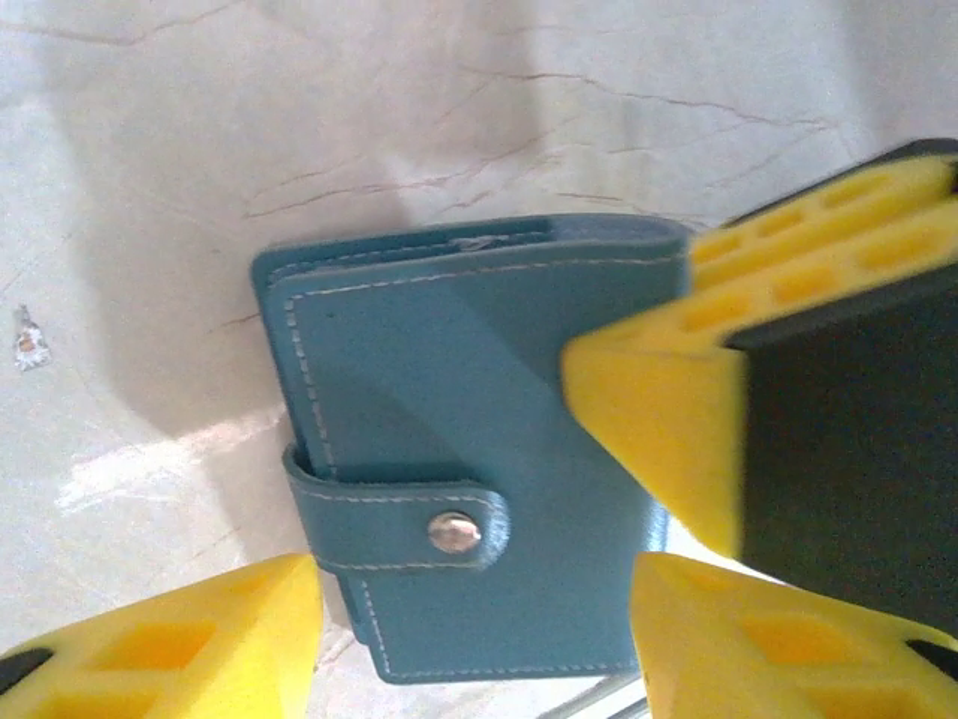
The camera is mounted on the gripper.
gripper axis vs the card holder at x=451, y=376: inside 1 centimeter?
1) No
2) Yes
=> 1) No
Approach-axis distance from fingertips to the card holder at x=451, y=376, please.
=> 2.5 centimeters
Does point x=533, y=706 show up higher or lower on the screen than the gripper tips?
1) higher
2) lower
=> 2) lower
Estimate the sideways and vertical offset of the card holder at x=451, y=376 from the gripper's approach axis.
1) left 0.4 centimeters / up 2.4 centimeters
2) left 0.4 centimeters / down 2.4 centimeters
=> 1) left 0.4 centimeters / up 2.4 centimeters
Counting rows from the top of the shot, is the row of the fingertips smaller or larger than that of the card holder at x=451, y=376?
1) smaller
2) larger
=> 2) larger
